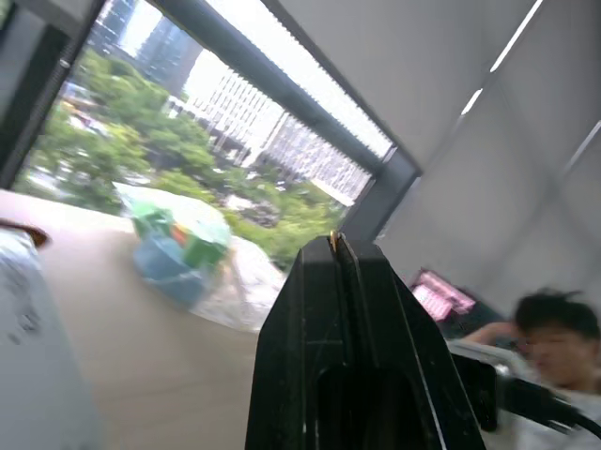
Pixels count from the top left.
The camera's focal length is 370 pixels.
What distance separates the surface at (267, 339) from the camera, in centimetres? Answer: It's 6.6 centimetres away.
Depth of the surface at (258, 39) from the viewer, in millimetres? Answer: Somewhere near 1094 millimetres.
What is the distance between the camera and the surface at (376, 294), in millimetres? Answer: 68 millimetres.
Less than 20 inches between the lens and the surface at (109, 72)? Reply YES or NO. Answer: NO.
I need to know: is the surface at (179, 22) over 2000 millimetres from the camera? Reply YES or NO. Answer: NO.
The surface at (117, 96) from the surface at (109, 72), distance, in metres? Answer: Roughly 0.060 metres in a straight line.
